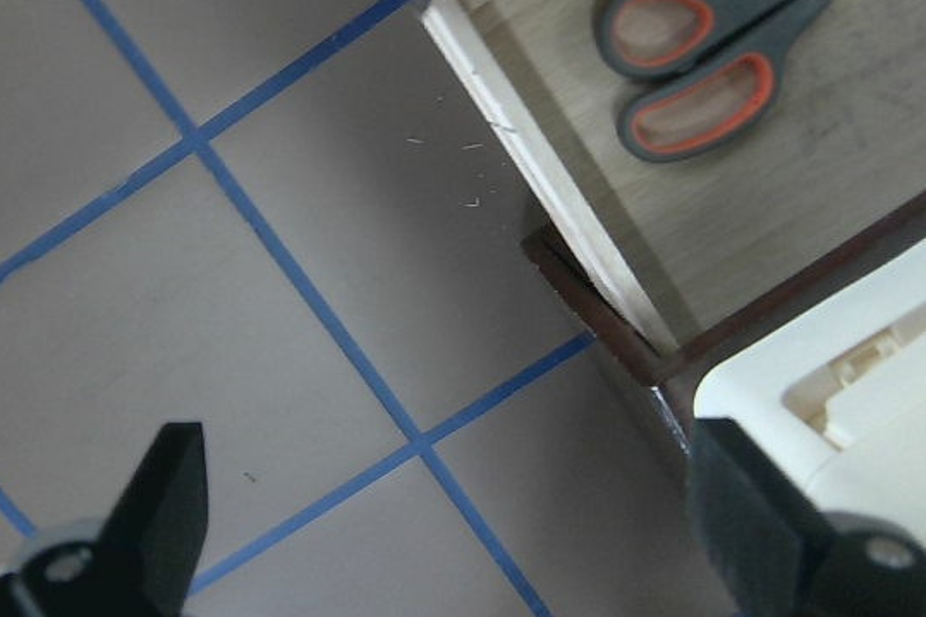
Horizontal alignment with the scissors requires moving which way, left or right?
right
Is the gripper going to be short of the scissors even after moving 270mm in the direction it points?
Nope.
in gripper frame, up/down to the scissors in millimetres?
up 109
